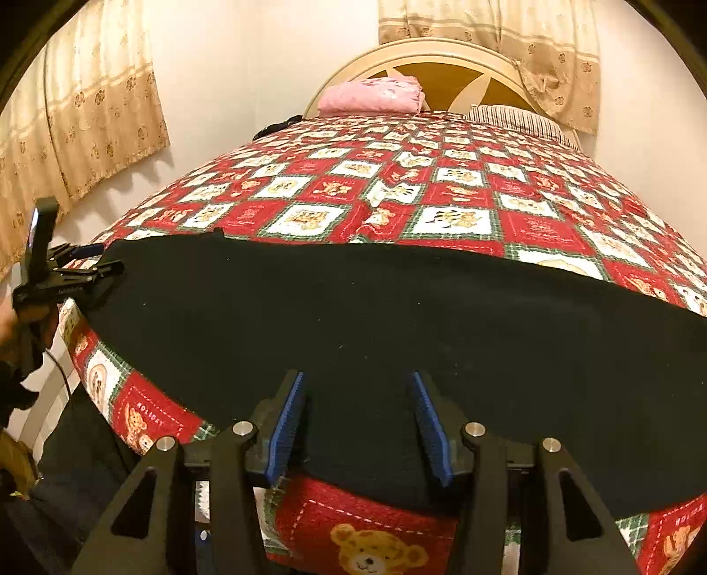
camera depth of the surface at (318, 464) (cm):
11
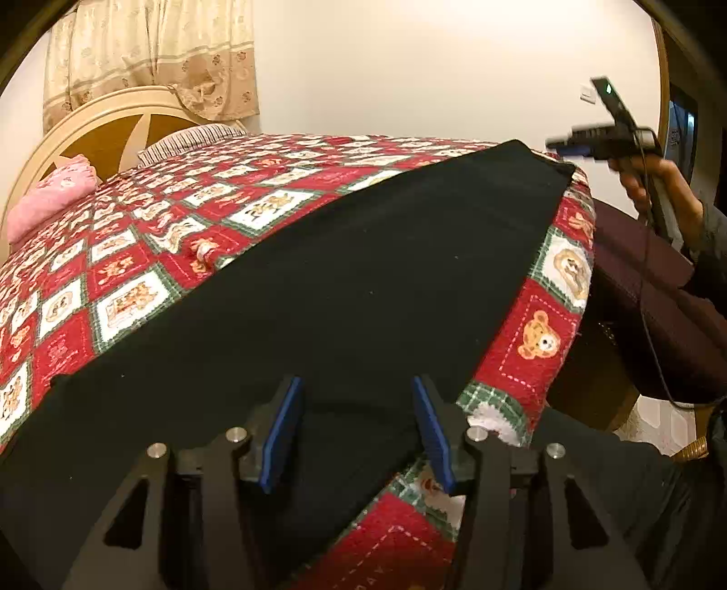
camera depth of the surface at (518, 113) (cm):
79
